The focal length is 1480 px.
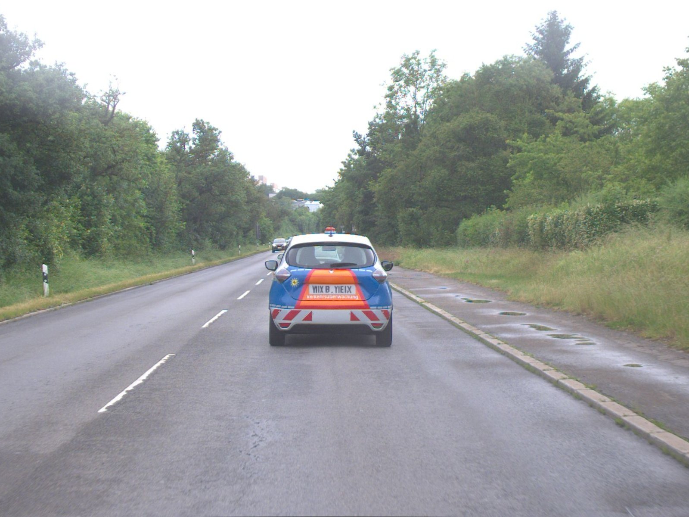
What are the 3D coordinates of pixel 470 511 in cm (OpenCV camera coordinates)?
(71, 141, 830)

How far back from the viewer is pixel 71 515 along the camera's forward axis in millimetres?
8121

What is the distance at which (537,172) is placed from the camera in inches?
2635

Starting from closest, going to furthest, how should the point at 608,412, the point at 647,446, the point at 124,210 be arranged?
the point at 647,446, the point at 608,412, the point at 124,210

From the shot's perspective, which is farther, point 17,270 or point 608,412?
point 17,270

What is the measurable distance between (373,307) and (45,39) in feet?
96.4

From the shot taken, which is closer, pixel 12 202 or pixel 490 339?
pixel 490 339

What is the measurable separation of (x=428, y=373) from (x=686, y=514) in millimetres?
8446

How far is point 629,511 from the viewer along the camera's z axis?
27.6 ft

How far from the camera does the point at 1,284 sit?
43241 millimetres

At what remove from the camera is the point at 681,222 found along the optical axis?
42.4 meters

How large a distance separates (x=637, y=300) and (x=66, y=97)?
25.8 meters

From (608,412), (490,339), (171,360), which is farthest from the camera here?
(490,339)

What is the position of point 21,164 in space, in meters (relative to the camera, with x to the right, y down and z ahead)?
(-9.58, -2.77, 43.68)

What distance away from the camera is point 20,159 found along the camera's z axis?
142 feet

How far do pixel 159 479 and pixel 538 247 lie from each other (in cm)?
4884

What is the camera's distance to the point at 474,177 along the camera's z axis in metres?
80.1

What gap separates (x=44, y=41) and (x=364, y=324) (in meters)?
29.4

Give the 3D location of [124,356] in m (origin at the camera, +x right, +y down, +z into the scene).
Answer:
(-2.90, 1.27, 19.40)

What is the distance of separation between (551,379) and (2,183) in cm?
3066

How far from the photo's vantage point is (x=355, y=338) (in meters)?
19.6

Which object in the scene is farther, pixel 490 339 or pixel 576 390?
pixel 490 339

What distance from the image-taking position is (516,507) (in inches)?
335
